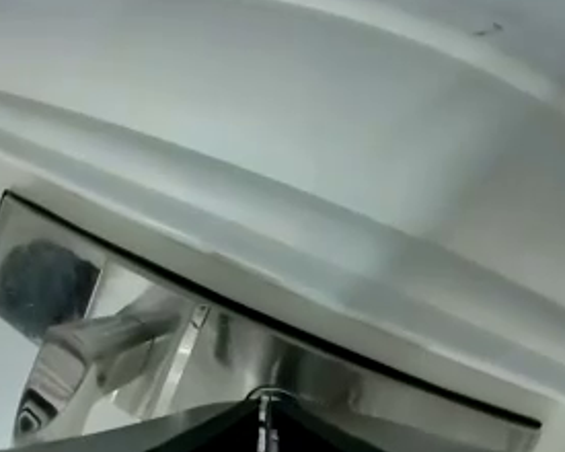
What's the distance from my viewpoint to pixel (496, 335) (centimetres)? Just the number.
9.7
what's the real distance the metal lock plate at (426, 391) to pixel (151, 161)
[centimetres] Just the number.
14.7
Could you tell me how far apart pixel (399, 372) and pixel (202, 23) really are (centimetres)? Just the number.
16.2
